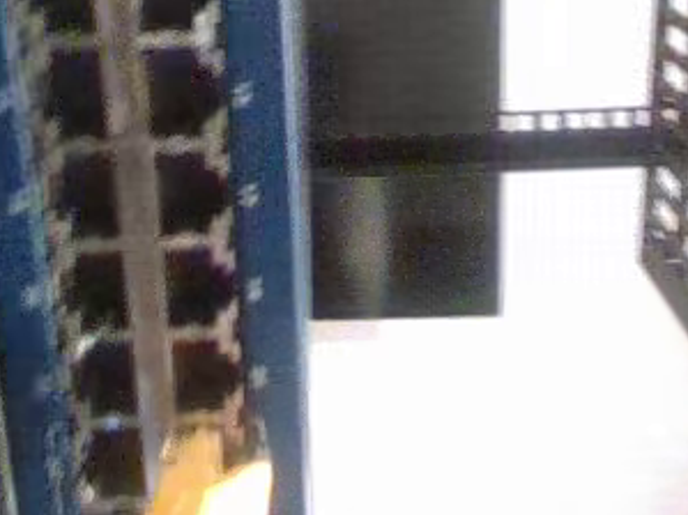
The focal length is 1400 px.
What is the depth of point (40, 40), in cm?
18.1
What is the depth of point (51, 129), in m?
0.186
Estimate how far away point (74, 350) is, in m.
0.201
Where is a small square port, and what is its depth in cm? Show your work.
Location: (182, 86)
Edge pixels: (181, 50), (188, 134)
Size in pixels = √((188 - 181)² + (134 - 50)²) = 84 px
True size ≈ 1.1 cm
Distance from the camera = focal length · true size / size in pixels = 1400 · 1.1 / 84 = 18.3 cm
